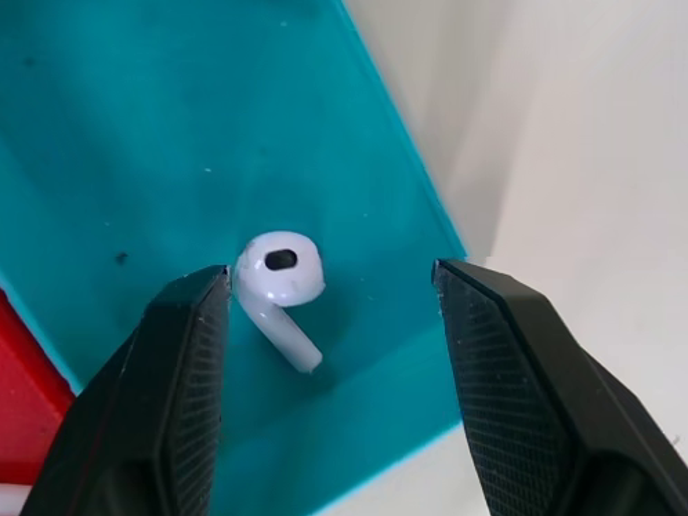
depth from camera for the blue tray at (145, 111)
A) 2.8 inches
B) 4.0 inches
C) 1.9 inches
B)

I want to know how far the spot at pixel (491, 291) is from the camera.
A) 2.0 inches
B) 5.4 inches
C) 8.9 inches
D) 3.2 inches
D)

is the earbud at (278, 291) further away than 6 inches from cam
A) Yes
B) No
B)

Need the farther of the spot at pixel (256, 25) and the spot at pixel (520, 167) from the camera.
A) the spot at pixel (256, 25)
B) the spot at pixel (520, 167)
B)

I'd like the distance from the camera to the spot at pixel (369, 261).
A) 48.6 inches
B) 4.6 inches
C) 22.2 inches
D) 10.1 inches
B)

